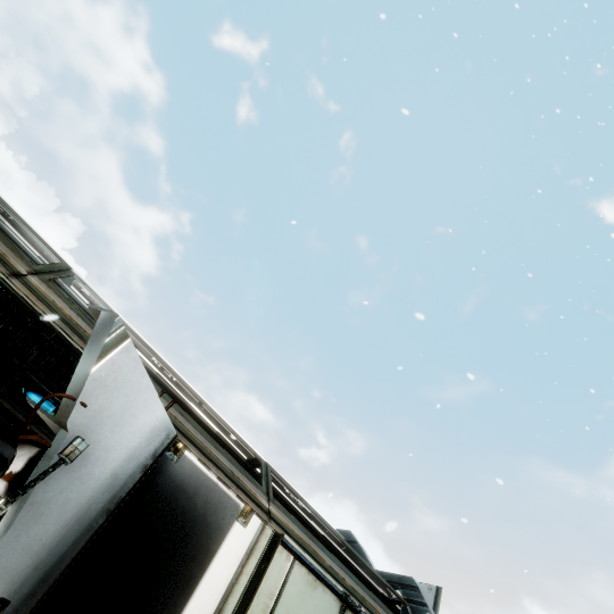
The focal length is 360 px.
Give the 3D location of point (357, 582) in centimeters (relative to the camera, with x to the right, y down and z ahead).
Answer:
(67, 370, 490)

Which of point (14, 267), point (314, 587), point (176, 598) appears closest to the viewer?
point (176, 598)

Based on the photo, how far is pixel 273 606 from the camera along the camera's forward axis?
11.3 feet

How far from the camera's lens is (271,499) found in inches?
177

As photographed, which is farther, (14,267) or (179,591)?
(14,267)

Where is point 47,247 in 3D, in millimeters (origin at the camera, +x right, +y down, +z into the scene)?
(-3068, -697, 4280)

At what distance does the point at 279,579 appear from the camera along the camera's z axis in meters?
3.57

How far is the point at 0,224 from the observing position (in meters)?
4.53

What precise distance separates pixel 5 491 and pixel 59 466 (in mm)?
347

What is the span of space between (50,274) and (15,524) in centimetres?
256

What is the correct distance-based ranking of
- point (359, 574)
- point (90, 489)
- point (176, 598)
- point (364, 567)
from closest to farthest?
point (90, 489) → point (176, 598) → point (359, 574) → point (364, 567)

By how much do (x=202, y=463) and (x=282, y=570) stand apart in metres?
1.31

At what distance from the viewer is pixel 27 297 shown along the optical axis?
330cm

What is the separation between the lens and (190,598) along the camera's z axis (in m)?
3.17

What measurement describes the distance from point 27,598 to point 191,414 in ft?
9.70

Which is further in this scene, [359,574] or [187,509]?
[359,574]

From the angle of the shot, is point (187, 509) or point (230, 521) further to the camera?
point (230, 521)

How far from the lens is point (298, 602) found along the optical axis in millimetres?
3620

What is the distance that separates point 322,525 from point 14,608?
238 inches

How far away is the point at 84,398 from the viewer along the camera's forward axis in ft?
8.13

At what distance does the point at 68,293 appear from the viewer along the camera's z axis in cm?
483

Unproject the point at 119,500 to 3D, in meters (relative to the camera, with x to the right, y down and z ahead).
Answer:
(-1.53, 1.59, 2.98)

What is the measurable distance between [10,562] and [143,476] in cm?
101
